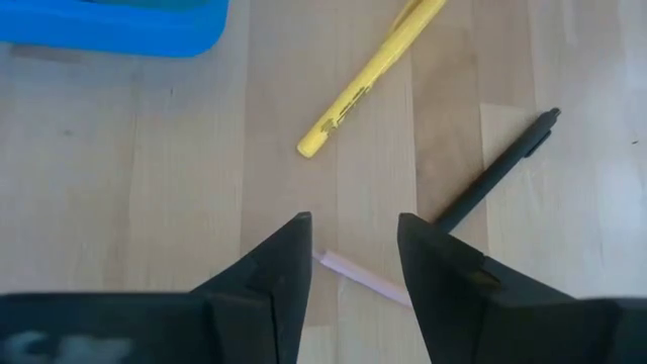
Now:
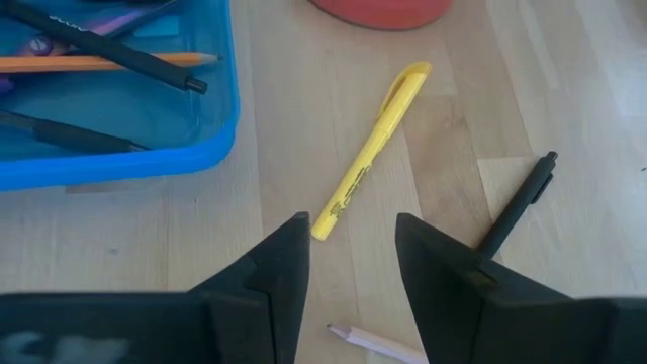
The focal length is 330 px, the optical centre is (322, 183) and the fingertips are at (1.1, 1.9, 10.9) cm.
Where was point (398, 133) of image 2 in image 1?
[405, 57]
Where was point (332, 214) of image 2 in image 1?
[323, 131]
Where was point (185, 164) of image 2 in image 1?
[162, 44]
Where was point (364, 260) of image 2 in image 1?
[350, 184]
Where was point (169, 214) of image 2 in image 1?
[138, 102]
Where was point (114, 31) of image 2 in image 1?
out of view
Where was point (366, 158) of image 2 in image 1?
[367, 77]
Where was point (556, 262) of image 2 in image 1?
[536, 218]
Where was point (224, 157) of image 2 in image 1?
[210, 47]
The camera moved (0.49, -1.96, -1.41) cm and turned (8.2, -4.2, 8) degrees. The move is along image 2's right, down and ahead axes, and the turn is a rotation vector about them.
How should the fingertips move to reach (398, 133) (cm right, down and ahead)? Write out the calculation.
Same point in image 1: (405, 57)
Lens distortion: small
With the camera's turn undone = (405, 57) rotated by (-8.2, 4.2, -8) degrees = (412, 95)
Parallax in y = 95 - 133 = -38 px
Pixels from centre = 95 - 183 = -88 px
Depth = (focal length * move down - pixels from centre * move ahead) / parallax = (330 * (-1.96) - (-88) * (-1.41)) / (-38) = (-646.8 - 124.08) / (-38) = -770.88 / (-38) = 20.3 cm
Right of the camera = (x - centre x) * depth / focal length = (398 - 322) * 20.3 / 330 = 4.7 cm
Down from the camera = (y - centre y) * depth / focal length = (133 - 183) * 20.3 / 330 = -3.1 cm
Offset = (right, down, depth) - fingertips = (4.7, -3.1, 20.3) - (1.1, 1.9, 10.9) = (3.6, -5.0, 9.4) cm
If I closed now, would that point be between the fingertips? no
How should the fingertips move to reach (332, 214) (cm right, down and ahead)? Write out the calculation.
Same point in image 1: (323, 131)
Lens distortion: small
With the camera's turn undone = (323, 131) rotated by (-8.2, 4.2, -8) degrees = (343, 177)
Parallax in y = 177 - 214 = -37 px
Pixels from centre = 177 - 183 = -6 px
Depth = (focal length * move down - pixels from centre * move ahead) / parallax = (330 * (-1.96) - (-6) * (-1.41)) / (-37) = (-646.8 - 8.46) / (-37) = -655.26 / (-37) = 17.7 cm
Right of the camera = (x - centre x) * depth / focal length = (332 - 322) * 17.7 / 330 = 0.5 cm
Down from the camera = (y - centre y) * depth / focal length = (214 - 183) * 17.7 / 330 = 1.7 cm
Offset = (right, down, depth) - fingertips = (0.5, 1.7, 17.7) - (1.1, 1.9, 10.9) = (-0.6, -0.2, 6.8) cm
If I closed now, would that point be between the fingertips? no
